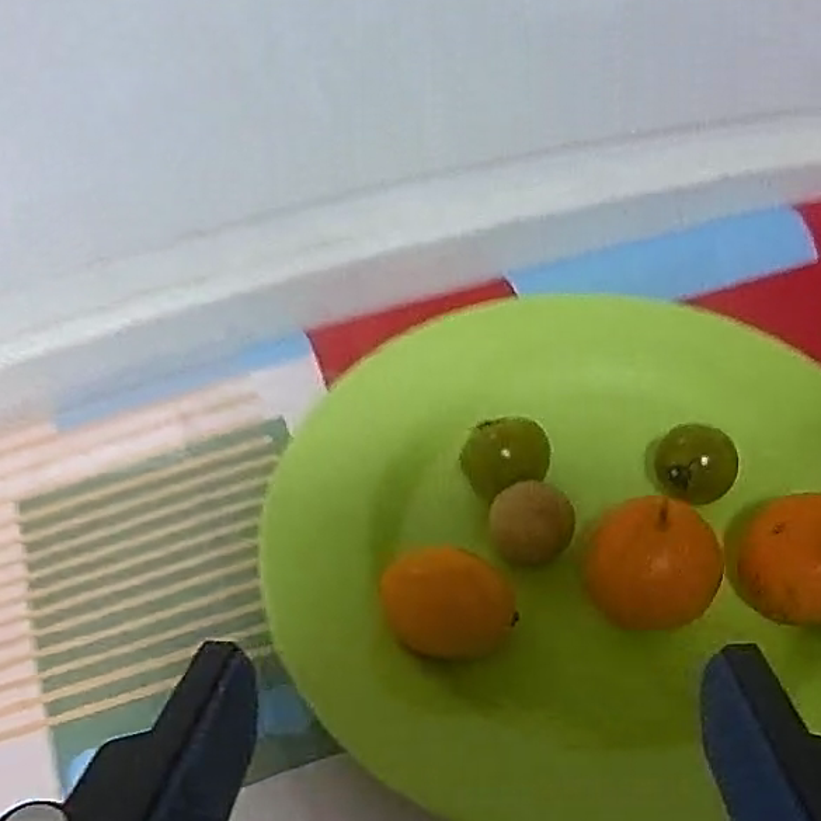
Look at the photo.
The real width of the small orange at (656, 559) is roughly 4 cm.
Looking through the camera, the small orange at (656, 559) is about 23 cm away.
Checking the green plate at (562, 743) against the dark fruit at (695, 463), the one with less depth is the green plate.
